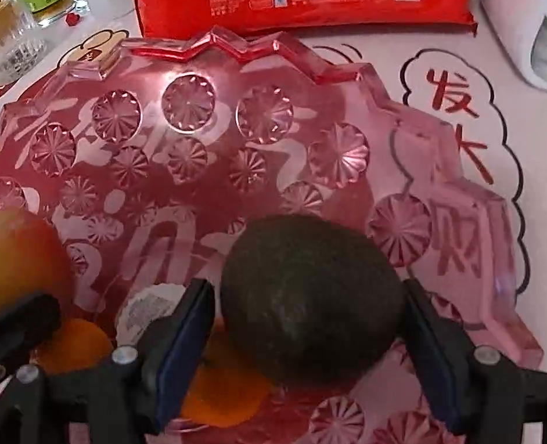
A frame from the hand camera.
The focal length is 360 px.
Input: For this photo, is the dark avocado located at (312, 298) or the point at (256, 197) closer to the camera?
Options: the point at (256, 197) | the dark avocado located at (312, 298)
Output: the dark avocado located at (312, 298)
Input: What's the depth of the point at (362, 80) in this frame?
Options: 0.138 meters | 0.570 meters | 0.280 meters | 0.068 meters
Output: 0.138 meters
Input: Tell me the distance from the viewpoint to the point at (316, 411).
Options: 0.264 meters | 0.063 meters | 0.129 meters | 0.031 meters
Output: 0.129 meters
Input: In terms of depth, which comes first from the camera: the point at (82, 79) or the point at (308, 385)?
Options: the point at (308, 385) | the point at (82, 79)
Output: the point at (308, 385)
Input: What's the depth to the point at (236, 335)?
Options: 0.053 meters | 0.109 meters
Output: 0.109 meters
Input: What's the camera depth reading for the point at (109, 127)?
Options: 0.178 meters | 0.098 meters
Output: 0.178 meters
Input: How far do you reckon the dark avocado located at (312, 298) is from the point at (236, 335) in metres?
Output: 0.032 meters
